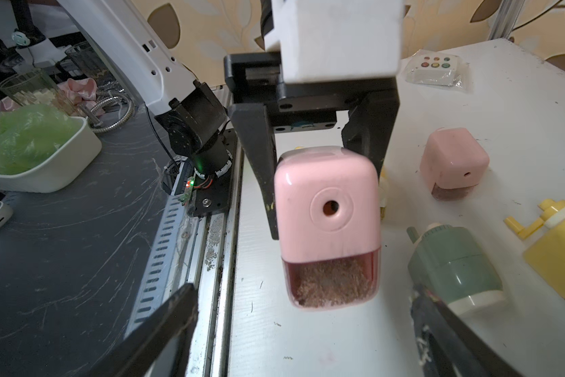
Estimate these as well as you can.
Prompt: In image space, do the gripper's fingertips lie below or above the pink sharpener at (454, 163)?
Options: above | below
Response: below

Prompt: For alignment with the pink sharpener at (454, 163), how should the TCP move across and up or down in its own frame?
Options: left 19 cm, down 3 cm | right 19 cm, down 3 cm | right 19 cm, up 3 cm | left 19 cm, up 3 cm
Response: right 19 cm, down 3 cm

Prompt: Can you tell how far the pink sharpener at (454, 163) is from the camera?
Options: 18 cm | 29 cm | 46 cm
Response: 29 cm

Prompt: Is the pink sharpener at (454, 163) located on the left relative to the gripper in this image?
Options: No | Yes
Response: No

